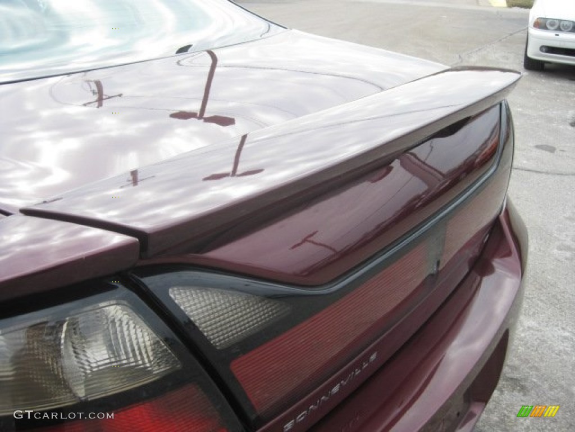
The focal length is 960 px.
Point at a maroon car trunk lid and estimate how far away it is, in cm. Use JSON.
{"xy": [291, 172], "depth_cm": 173.1}
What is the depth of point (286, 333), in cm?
172.6
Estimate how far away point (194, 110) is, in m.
2.135
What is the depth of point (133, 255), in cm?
153.3
